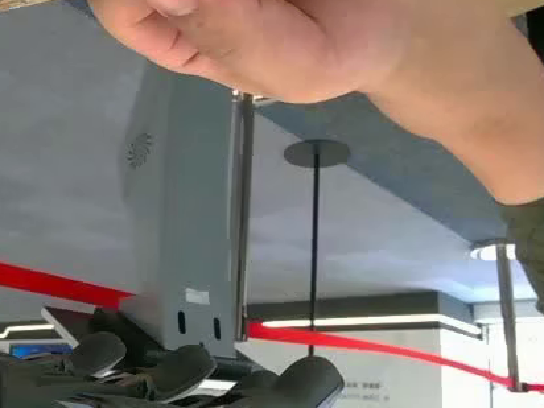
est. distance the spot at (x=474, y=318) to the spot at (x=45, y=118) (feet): 16.0
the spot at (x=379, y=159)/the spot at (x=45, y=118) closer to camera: spot at (x=45, y=118)
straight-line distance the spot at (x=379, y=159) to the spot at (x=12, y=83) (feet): 5.2
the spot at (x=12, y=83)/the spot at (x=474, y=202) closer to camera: spot at (x=12, y=83)
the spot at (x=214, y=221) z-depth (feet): 4.3
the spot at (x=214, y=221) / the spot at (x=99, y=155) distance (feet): 4.9
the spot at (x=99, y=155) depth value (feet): 8.5
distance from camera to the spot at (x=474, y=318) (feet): 19.4
